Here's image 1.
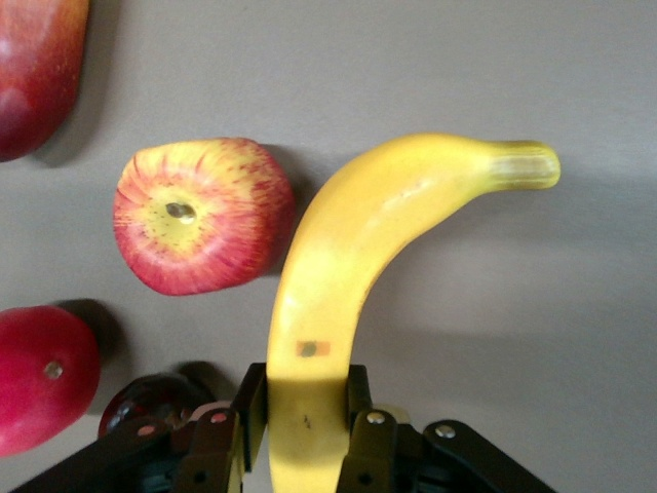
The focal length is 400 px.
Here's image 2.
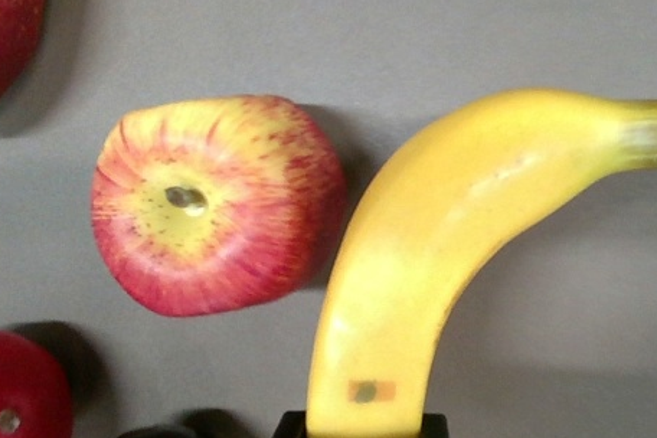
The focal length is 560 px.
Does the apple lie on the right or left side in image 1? Left.
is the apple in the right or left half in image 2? Left.
